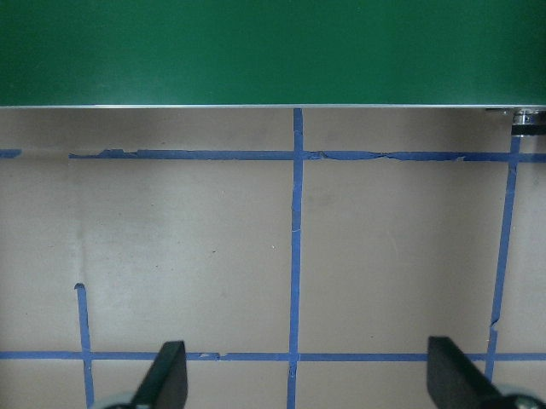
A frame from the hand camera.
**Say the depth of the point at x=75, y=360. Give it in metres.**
About 0.468 metres

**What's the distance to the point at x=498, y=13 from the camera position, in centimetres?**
About 34.3 centimetres

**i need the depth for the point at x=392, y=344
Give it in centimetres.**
About 46.8 centimetres

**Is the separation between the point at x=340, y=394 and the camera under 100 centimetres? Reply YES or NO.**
YES

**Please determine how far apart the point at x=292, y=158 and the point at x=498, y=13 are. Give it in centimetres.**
About 23.0 centimetres

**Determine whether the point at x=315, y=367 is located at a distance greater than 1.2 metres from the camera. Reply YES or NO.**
NO

